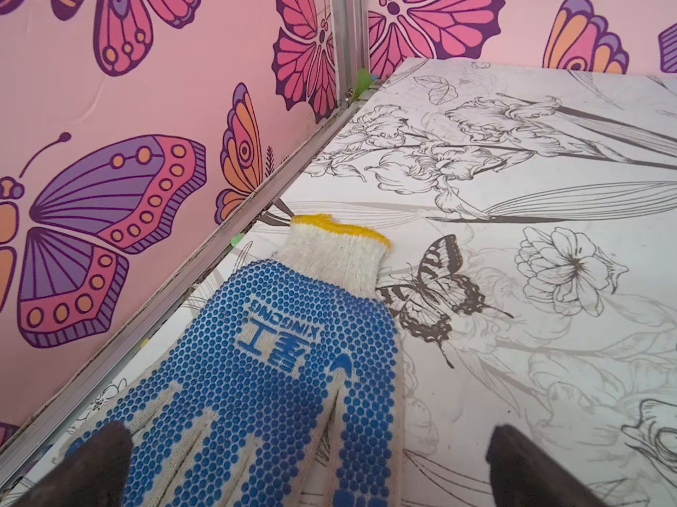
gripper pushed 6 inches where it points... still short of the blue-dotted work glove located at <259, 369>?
no
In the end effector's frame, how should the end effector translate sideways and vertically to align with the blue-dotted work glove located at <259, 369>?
1.1 inches to the left, then 2.3 inches down
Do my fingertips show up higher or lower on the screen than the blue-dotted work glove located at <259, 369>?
lower
